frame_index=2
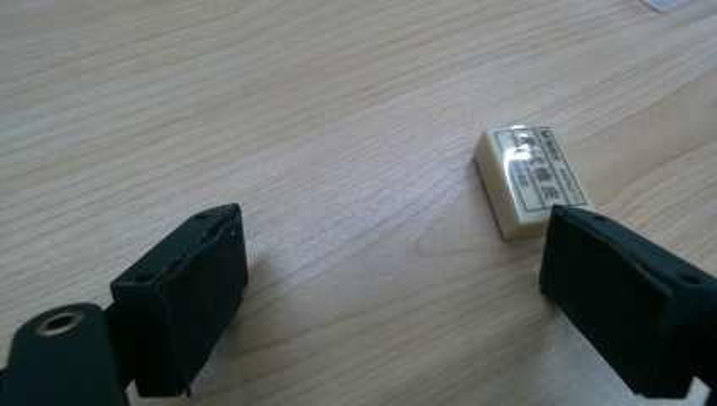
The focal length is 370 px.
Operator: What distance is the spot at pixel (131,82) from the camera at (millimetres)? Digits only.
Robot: 137
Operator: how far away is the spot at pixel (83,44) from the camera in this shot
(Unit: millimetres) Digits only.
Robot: 146
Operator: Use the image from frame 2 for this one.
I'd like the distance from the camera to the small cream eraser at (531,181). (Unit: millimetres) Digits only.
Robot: 102
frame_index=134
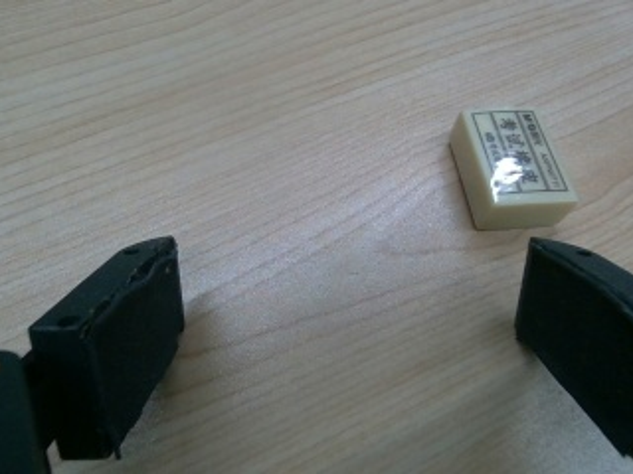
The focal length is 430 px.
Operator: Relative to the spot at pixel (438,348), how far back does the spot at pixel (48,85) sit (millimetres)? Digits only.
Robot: 37
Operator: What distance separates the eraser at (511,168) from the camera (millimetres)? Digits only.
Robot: 110
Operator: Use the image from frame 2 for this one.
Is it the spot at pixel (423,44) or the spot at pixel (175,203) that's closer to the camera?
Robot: spot at pixel (175,203)
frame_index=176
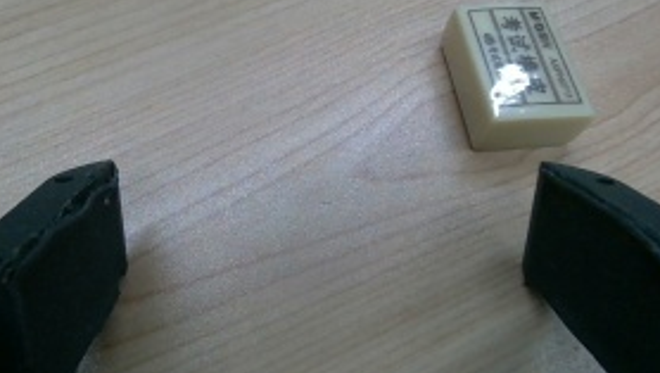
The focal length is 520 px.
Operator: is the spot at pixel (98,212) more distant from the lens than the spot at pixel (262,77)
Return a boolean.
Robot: false
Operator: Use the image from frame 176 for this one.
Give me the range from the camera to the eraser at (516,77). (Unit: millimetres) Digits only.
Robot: 114
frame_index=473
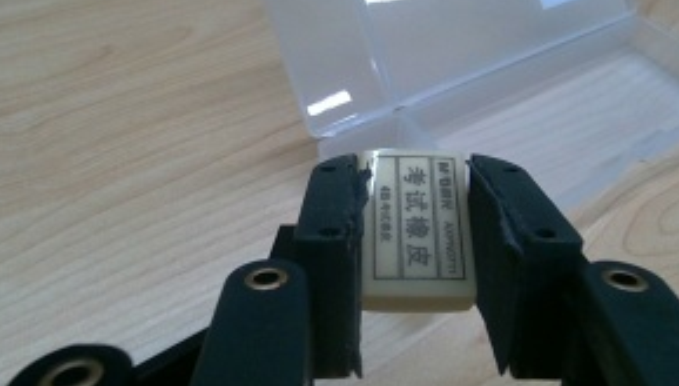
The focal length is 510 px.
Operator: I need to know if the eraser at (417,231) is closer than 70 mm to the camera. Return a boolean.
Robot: false
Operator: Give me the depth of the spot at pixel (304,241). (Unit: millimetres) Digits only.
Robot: 76
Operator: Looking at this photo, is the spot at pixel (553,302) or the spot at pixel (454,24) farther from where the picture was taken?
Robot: spot at pixel (454,24)
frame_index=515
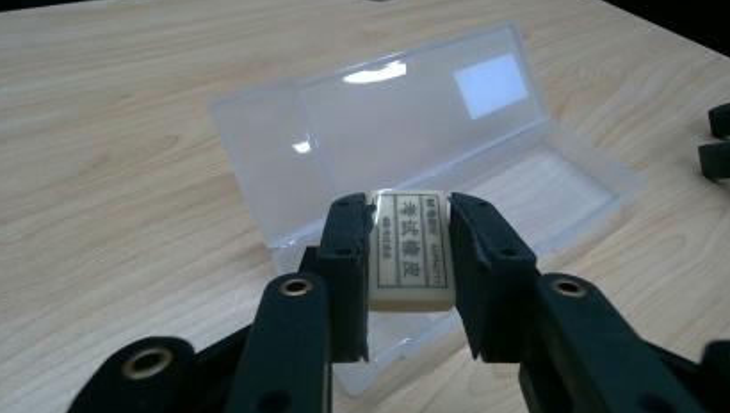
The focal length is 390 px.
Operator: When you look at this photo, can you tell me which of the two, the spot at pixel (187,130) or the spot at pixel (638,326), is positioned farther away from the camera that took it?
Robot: spot at pixel (187,130)
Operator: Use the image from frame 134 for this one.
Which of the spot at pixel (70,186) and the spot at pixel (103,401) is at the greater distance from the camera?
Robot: spot at pixel (70,186)
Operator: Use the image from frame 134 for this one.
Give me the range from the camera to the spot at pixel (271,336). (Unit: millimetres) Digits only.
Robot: 102
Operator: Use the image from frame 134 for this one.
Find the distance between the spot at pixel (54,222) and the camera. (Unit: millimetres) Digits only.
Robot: 115
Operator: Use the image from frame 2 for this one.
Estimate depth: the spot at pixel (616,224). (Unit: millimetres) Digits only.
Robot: 76
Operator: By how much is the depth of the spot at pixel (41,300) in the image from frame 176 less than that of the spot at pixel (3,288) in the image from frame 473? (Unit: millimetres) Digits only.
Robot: 123
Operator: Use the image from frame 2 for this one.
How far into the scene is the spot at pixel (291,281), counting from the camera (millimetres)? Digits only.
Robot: 102
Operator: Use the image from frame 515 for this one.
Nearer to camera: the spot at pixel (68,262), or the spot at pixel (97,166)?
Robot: spot at pixel (68,262)
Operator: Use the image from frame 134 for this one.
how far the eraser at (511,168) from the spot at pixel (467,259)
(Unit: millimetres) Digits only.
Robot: 26
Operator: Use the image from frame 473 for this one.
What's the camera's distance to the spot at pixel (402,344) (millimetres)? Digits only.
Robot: 176
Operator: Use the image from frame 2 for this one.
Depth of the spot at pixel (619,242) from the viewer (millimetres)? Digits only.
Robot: 69
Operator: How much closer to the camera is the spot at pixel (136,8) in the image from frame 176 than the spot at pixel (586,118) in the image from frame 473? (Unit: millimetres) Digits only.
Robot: 120
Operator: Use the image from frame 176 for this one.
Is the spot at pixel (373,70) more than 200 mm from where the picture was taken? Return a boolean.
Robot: false
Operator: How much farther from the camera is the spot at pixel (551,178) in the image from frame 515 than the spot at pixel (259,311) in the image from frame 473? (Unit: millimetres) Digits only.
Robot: 189
